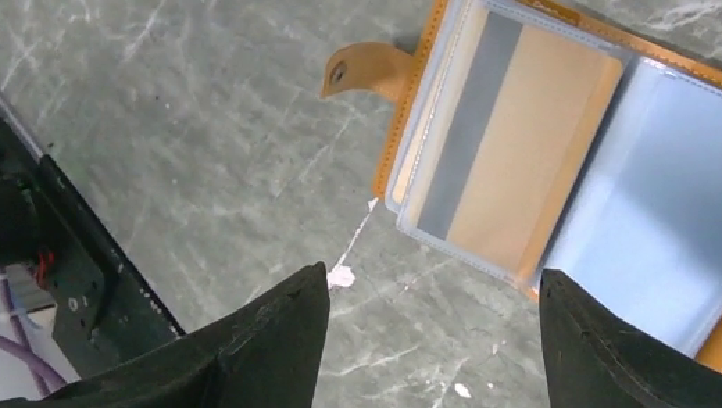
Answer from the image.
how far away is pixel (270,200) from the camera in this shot 326mm
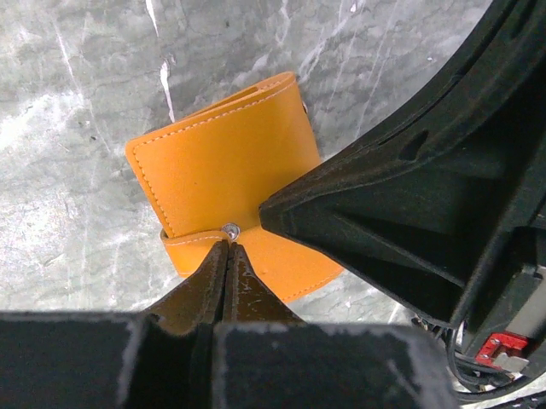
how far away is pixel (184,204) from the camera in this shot 148mm
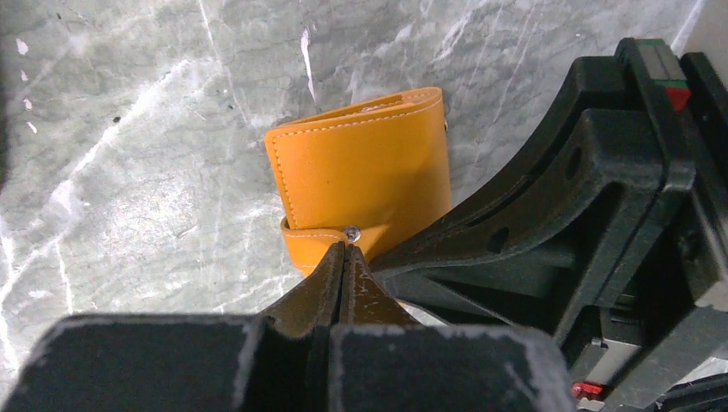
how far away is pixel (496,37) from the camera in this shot 162mm
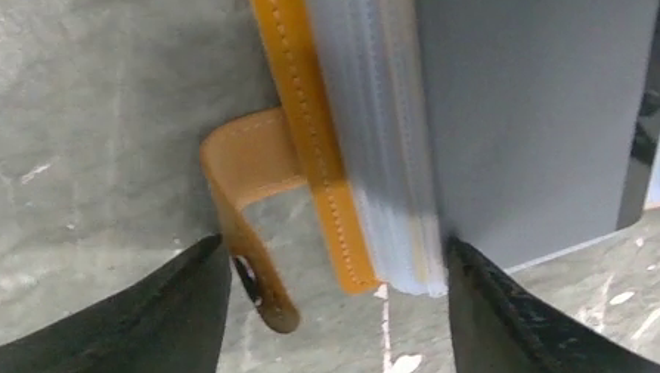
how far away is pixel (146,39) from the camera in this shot 117mm
